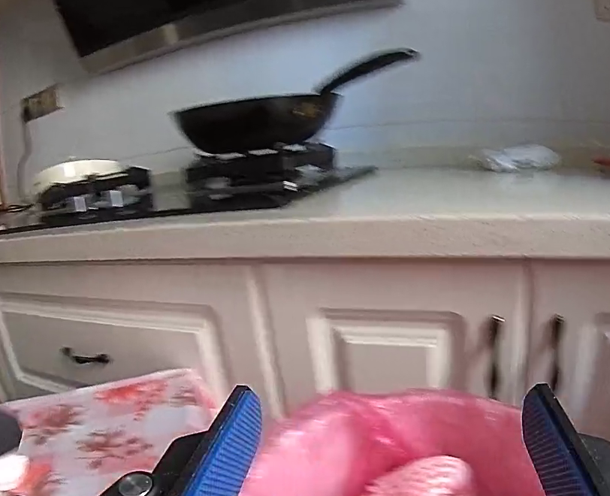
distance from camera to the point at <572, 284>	39.9 centimetres
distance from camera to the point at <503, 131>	90.1 centimetres
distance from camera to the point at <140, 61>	120.7 centimetres
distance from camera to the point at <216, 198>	71.3 centimetres
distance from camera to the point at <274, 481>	30.6 centimetres
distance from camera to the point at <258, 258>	52.6 centimetres
